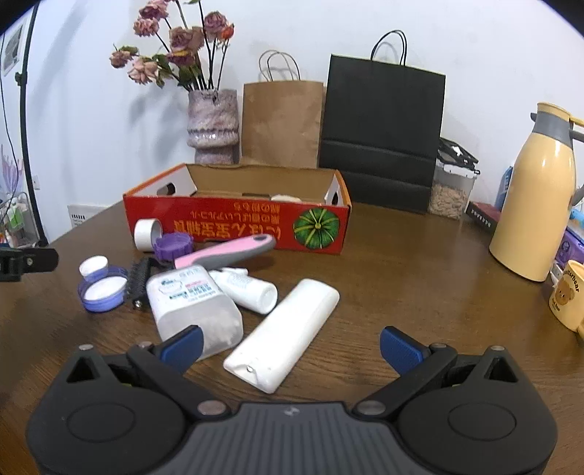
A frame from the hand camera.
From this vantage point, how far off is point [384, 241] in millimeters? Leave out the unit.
416
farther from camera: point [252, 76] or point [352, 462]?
point [252, 76]
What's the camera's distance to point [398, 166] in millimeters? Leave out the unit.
521
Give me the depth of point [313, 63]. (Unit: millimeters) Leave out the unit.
538
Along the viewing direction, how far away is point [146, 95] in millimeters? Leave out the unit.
657
